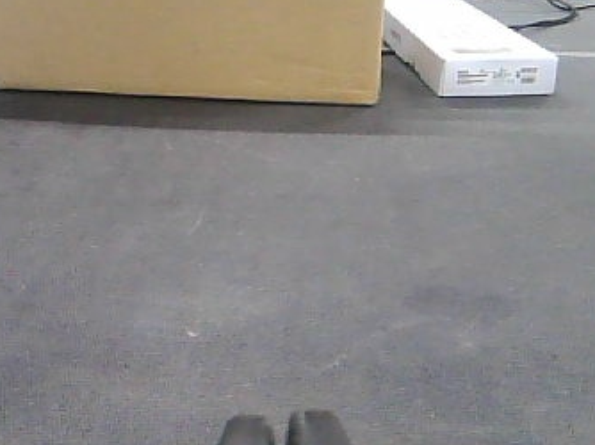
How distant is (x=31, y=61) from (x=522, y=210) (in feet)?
1.960

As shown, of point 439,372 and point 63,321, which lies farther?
point 63,321

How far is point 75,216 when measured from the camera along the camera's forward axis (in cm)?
67.5

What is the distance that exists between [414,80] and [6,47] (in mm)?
492

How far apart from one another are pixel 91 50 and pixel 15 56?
89 millimetres

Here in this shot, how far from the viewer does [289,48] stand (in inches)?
38.75

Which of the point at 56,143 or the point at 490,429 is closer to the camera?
the point at 490,429

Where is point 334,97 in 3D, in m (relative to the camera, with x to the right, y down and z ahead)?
(0.042, -0.141, 1.001)

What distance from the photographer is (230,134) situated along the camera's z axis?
0.892m

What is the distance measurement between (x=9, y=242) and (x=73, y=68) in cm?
43.5

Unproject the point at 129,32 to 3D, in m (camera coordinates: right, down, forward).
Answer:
(-0.187, -0.211, 0.990)

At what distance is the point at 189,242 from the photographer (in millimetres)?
629

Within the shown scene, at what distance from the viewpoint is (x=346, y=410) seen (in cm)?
43.3

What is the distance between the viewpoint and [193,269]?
0.586m

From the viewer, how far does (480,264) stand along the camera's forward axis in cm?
60.4

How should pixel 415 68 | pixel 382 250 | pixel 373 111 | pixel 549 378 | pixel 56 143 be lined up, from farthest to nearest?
1. pixel 415 68
2. pixel 373 111
3. pixel 56 143
4. pixel 382 250
5. pixel 549 378

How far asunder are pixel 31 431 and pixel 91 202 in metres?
0.315

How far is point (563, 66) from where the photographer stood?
1227 mm

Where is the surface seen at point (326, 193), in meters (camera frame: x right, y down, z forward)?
(0.025, -0.024, 0.735)

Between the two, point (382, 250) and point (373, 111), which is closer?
point (382, 250)

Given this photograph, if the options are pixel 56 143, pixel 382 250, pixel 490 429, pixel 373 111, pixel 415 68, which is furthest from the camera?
pixel 415 68

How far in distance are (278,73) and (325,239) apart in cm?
39.9

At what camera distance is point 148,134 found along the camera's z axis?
88.7 centimetres
